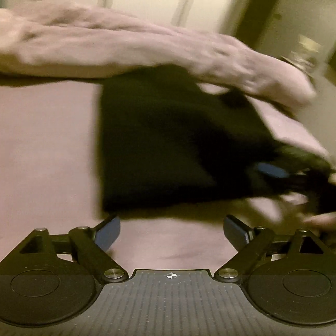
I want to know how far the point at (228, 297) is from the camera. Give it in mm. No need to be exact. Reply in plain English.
It's roughly 48 mm from the lens.
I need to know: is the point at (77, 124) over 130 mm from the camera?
Yes.
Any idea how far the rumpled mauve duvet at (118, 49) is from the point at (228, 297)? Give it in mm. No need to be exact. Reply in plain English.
My estimate is 532 mm.
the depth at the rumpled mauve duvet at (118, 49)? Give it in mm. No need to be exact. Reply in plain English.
Looks like 423 mm.
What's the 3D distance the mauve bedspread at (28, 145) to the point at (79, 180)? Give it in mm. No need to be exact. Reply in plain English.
116 mm
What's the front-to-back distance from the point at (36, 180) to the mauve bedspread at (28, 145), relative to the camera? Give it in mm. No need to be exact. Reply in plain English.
by 33 mm
